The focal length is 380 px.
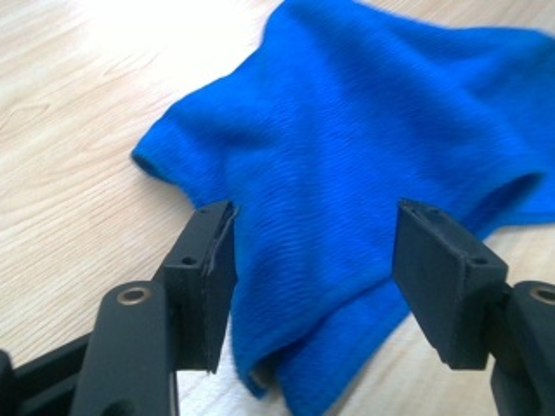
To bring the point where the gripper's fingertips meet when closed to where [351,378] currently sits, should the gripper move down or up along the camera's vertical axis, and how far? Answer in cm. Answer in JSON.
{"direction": "down", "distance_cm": 5.0}

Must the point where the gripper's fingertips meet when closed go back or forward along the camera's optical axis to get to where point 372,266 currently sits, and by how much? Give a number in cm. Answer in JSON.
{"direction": "forward", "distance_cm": 2.2}

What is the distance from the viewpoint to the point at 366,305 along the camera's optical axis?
0.451 feet

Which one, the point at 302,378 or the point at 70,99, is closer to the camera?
the point at 302,378

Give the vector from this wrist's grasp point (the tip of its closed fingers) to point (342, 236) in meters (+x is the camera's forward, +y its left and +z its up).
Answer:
(0.028, -0.015, -0.003)

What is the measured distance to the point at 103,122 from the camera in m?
0.209

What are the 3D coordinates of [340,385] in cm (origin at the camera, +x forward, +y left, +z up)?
(12.2, -2.1, -5.8)

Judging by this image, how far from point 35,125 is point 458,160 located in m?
0.220

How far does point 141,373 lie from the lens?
0.166 feet

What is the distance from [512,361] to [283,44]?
0.164m

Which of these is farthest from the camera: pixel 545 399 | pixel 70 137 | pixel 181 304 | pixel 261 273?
pixel 70 137

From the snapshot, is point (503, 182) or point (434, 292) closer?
point (434, 292)

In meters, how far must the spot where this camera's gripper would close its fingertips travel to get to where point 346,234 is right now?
0.033

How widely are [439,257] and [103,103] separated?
208 mm

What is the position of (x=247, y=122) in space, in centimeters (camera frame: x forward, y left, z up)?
(15.9, 1.3, 3.6)

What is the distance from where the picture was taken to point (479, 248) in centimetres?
7.4

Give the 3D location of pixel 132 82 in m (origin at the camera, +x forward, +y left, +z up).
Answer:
(0.226, 0.087, 0.076)

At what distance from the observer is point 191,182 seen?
166 millimetres

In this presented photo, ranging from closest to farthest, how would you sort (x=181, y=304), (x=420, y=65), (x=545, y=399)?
1. (x=545, y=399)
2. (x=181, y=304)
3. (x=420, y=65)

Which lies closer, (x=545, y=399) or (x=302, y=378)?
(x=545, y=399)

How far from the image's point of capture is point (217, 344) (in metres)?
0.083

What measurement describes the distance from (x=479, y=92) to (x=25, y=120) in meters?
0.245

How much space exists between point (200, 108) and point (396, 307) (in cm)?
11.8

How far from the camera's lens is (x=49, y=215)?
0.178m

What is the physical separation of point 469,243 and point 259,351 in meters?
0.062

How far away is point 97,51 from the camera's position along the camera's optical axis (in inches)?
9.71

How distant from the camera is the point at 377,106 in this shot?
0.551 feet
